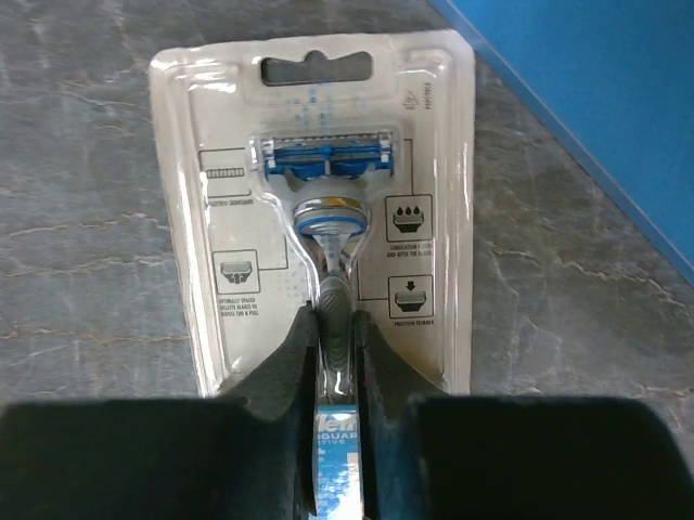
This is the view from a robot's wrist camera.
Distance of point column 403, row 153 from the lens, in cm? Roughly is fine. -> 14 centimetres.
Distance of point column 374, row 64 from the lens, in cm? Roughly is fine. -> 13 centimetres.
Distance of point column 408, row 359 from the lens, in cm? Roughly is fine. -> 15 centimetres.
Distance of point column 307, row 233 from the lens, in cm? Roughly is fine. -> 14 centimetres.
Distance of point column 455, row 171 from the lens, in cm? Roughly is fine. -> 14 centimetres.
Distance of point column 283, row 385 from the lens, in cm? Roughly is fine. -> 8 centimetres.
